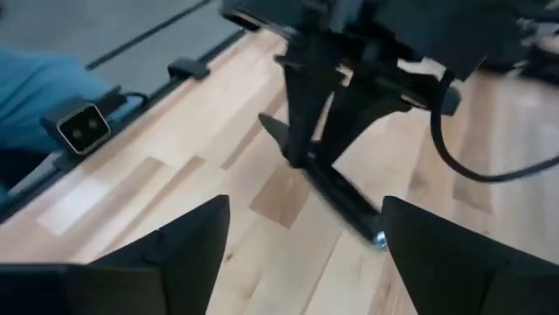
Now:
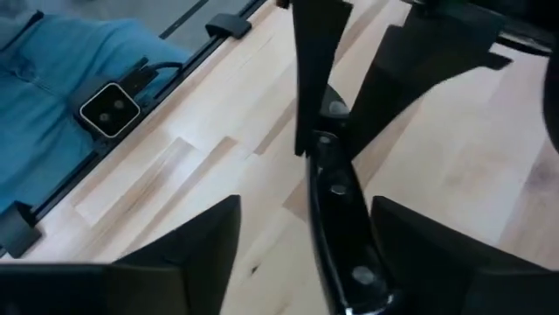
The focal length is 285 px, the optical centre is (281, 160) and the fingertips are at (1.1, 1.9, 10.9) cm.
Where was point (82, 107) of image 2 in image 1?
[60, 123]
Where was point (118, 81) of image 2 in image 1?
[95, 103]
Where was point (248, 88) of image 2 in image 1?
[211, 119]
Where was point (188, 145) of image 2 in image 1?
[158, 162]
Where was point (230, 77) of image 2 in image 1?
[194, 109]
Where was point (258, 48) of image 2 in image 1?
[217, 88]
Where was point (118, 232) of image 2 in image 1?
[86, 241]
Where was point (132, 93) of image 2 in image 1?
[105, 115]
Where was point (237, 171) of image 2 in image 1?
[206, 183]
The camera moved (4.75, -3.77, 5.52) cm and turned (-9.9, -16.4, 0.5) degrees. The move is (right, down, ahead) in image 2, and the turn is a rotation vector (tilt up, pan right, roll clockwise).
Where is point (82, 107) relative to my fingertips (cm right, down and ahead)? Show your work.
In image 1: (60, 123)
Lens distortion: small
Corrected for the turn = (60, 123) rotated by (9.9, 16.4, -0.5) degrees = (164, 82)
Shift in x = 164 - 82 = 82 px
Pixels from centre = 164 - 281 = -117 px
Depth = (focal length · move right - pixels from centre · move ahead) / shift = (285 · 4.75 - (-117) · 5.52) / 82 = (1353.75 - (-645.84)) / 82 = 1999.59 / 82 = 24.4 cm
Right of the camera ≈ -17.2 cm
Down from the camera ≈ -4.6 cm
From the fingertips = (right, down, depth) - fingertips = (-17.2, -4.6, 24.4) - (1.1, 1.9, 10.9) = (-18.3, -6.5, 13.5) cm
Would closing now pinch that exact spot? no
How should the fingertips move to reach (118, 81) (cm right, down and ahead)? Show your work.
In image 1: (95, 103)
Lens distortion: small
Corrected for the turn = (95, 103) rotated by (9.9, 16.4, -0.5) degrees = (189, 62)
Shift in x = 189 - 118 = 71 px
Pixels from centre = 189 - 281 = -92 px
Depth = (focal length · move right - pixels from centre · move ahead) / shift = (285 · 4.75 - (-92) · 5.52) / 71 = (1353.75 - (-507.84)) / 71 = 1861.59 / 71 = 26.2 cm
Right of the camera = (x - centre x) · depth / focal length = (118 - 281) · 26.2 / 285 = -15.0 cm
Down from the camera = (y - centre y) · depth / focal length = (81 - 160) · 26.2 / 285 = -7.3 cm
From the fingertips = (right, down, depth) - fingertips = (-15.0, -7.3, 26.2) - (1.1, 1.9, 10.9) = (-16.1, -9.2, 15.3) cm
Would closing now pinch that exact spot? no
